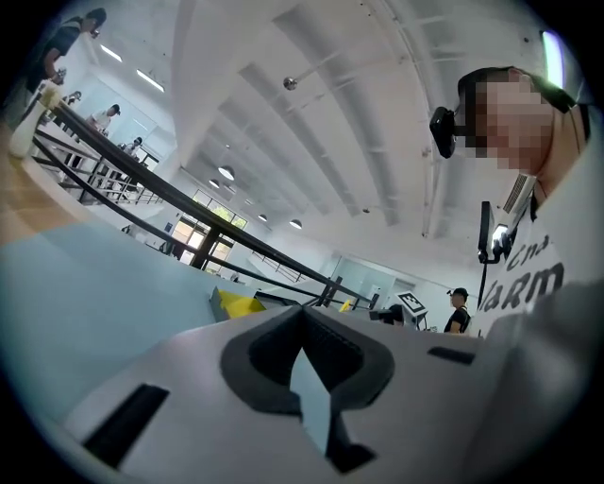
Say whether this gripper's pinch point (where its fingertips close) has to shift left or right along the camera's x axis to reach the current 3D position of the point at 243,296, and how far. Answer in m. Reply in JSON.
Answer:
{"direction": "left", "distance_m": 0.226}

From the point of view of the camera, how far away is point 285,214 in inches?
268.66

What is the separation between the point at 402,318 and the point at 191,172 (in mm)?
7266

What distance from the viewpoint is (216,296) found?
14.80 inches

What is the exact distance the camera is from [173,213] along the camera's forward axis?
496.1cm

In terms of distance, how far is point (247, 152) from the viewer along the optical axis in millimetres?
4045

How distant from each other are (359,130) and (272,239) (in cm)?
548.8

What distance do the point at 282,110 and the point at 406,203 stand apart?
151.12 inches

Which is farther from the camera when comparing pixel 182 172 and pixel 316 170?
pixel 182 172

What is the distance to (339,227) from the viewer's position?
5.515m

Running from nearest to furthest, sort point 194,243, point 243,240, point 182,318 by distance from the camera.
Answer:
point 182,318 < point 243,240 < point 194,243

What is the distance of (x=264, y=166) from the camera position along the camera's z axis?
4480 mm

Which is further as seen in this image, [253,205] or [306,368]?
[253,205]

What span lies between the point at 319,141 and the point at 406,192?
2472 millimetres

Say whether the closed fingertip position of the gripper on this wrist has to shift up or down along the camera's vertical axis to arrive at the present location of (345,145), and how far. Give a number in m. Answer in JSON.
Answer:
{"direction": "up", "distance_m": 2.174}

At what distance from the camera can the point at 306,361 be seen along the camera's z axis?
1.197 ft

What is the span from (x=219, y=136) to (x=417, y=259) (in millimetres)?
7287

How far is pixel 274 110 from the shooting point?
2.451 metres

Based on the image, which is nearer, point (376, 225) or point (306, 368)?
point (306, 368)

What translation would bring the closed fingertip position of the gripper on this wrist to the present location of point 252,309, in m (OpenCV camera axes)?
(-0.197, 0.214, 0.395)

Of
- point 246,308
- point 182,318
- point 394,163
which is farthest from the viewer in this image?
point 394,163

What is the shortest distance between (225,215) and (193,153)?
303.8cm

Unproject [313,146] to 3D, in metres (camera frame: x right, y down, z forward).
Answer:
(0.316, -2.419, 3.272)

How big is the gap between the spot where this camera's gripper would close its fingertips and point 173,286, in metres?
0.480

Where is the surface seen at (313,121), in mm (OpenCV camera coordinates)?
(270, -2603, 2594)

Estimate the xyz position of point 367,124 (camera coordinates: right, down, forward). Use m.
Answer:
(1.225, -2.152, 2.078)

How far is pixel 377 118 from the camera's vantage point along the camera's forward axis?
73.39 inches
